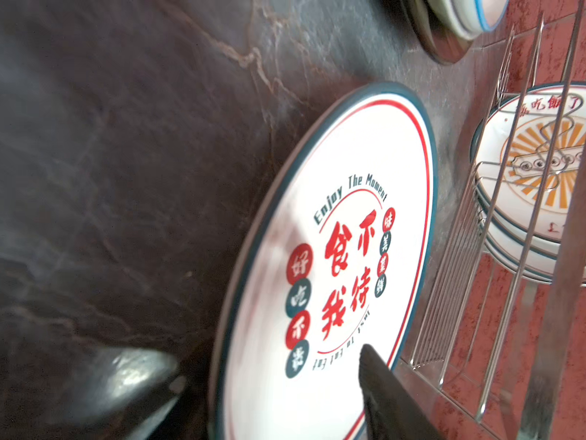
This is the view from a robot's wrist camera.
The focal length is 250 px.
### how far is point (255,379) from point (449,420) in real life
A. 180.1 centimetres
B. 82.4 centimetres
B

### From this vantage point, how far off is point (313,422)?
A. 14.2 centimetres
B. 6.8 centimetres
A

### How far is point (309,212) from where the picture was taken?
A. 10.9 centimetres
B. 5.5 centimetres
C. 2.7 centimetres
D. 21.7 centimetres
A

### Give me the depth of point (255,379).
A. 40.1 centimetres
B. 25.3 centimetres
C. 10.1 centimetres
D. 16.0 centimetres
C

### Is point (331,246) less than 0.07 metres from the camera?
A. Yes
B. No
B

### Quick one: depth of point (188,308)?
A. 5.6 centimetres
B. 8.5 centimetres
B

